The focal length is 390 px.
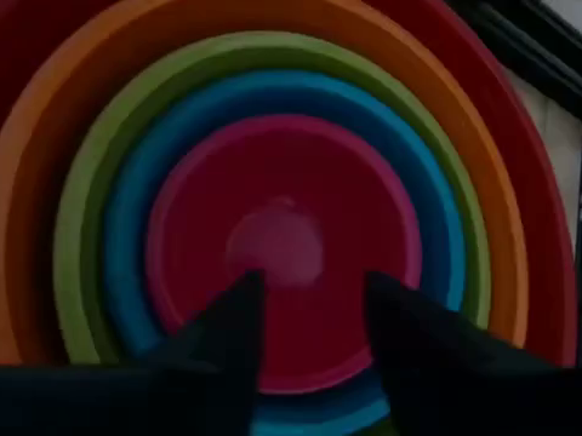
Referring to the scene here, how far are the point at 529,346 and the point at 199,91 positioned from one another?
6.84 inches

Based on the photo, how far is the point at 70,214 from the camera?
0.117m

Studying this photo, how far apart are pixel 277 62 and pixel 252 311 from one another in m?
0.114

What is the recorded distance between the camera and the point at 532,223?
17.2 centimetres

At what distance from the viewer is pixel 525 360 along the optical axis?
0.201 ft

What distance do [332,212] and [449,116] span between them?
6.7 cm

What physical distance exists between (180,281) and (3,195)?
0.060 m

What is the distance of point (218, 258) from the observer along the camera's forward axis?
156mm

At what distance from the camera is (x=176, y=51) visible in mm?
138

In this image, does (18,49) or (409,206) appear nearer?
(18,49)

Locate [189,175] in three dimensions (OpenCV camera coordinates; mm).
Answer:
(-37, -16, 144)

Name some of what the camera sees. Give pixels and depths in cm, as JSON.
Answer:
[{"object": "pink bowl", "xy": [284, 242], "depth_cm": 16.8}, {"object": "olive-green", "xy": [78, 218], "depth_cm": 11.7}]

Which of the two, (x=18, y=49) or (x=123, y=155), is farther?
(x=123, y=155)

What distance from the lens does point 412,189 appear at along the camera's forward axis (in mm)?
179

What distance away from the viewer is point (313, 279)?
6.63 inches

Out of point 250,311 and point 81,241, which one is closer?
point 250,311

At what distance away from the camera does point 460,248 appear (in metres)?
0.174

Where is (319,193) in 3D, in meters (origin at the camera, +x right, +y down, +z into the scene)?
(0.012, -0.011, 0.172)
